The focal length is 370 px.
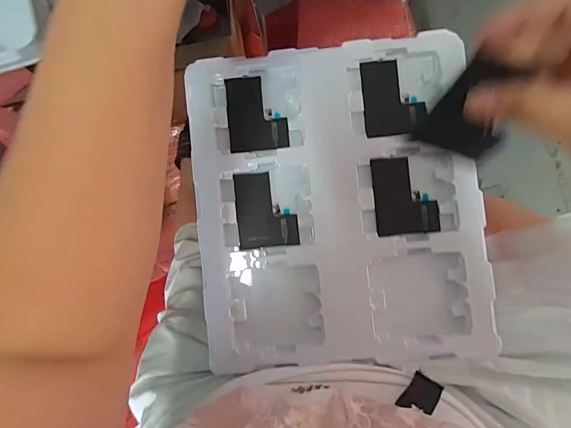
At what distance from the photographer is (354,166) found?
1.209 ft

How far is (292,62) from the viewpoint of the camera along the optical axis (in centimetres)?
37.3

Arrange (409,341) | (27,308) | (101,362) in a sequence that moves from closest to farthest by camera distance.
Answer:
(27,308) → (101,362) → (409,341)

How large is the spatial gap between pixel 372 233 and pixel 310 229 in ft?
0.202

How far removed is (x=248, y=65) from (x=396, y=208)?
208 mm

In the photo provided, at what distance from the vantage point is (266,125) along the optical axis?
0.376m

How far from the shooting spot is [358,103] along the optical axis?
0.375 meters

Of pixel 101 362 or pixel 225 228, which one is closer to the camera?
pixel 101 362

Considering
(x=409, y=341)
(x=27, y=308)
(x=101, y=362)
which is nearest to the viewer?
(x=27, y=308)

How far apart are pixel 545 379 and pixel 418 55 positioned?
0.335 meters

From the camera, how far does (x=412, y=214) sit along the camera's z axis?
0.370 meters

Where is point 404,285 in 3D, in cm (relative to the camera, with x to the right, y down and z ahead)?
(11.7, 7.1, 36.9)

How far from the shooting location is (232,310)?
366 mm

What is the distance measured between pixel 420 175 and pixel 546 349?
0.208 m

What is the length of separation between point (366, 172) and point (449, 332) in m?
0.175

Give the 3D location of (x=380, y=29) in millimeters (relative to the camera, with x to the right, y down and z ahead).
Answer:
(238, -462, 933)

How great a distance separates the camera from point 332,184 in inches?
14.47

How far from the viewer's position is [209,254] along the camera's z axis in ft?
1.191

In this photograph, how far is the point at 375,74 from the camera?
380 mm

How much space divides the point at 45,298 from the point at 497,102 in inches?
9.55

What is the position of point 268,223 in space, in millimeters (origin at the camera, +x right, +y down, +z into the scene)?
(-18, 9, 373)

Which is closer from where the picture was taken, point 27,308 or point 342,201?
point 27,308

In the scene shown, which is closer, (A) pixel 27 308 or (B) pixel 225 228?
(A) pixel 27 308
